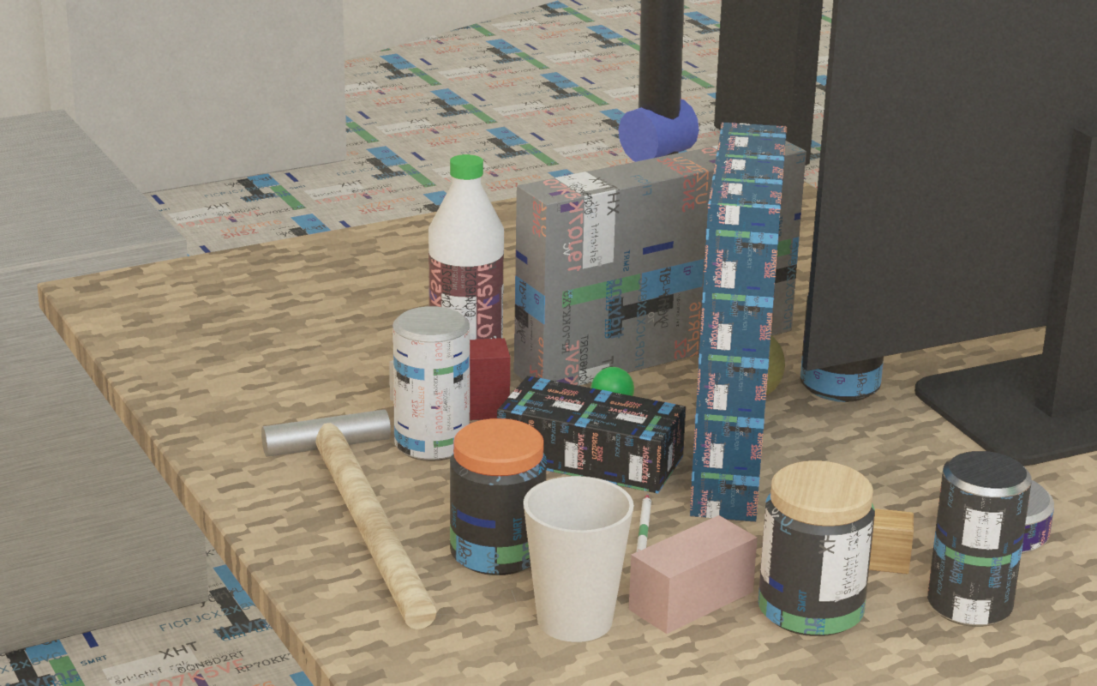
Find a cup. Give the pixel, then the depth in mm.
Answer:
[577, 556], 1483 mm

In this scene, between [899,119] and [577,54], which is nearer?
[899,119]

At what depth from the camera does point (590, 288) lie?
1868 millimetres

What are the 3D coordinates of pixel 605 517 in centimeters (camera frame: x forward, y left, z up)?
(154.3, -4.3, -13.3)

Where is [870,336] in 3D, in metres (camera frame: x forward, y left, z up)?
(1.754, -0.278, 0.006)

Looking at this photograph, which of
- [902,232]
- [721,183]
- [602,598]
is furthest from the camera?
[902,232]

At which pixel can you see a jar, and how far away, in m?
[494,494], 1.568 m

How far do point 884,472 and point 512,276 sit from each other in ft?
1.72

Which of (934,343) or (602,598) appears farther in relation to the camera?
(934,343)

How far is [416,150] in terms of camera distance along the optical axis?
4.60 metres

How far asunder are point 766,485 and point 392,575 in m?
0.36

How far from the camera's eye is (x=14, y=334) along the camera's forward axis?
261.5 cm

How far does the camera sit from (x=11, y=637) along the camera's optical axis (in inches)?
109.91

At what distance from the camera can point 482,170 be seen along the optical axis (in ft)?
5.96

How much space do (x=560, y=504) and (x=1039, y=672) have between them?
377mm

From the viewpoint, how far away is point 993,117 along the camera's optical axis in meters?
1.71

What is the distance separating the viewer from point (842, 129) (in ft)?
5.42

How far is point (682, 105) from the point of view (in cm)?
219.7

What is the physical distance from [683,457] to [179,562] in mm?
1280
